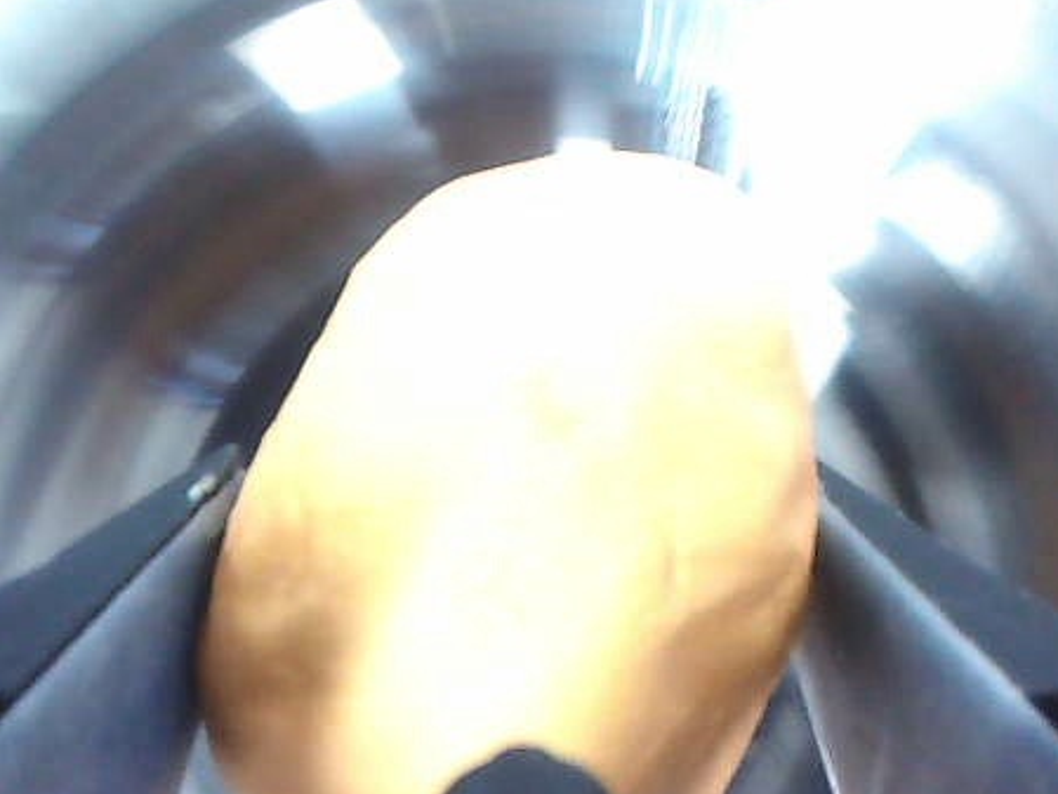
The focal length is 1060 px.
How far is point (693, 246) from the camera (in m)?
0.11
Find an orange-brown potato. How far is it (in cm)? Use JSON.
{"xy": [526, 514], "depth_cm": 9.6}
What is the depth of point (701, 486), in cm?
10.1
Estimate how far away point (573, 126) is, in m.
0.22
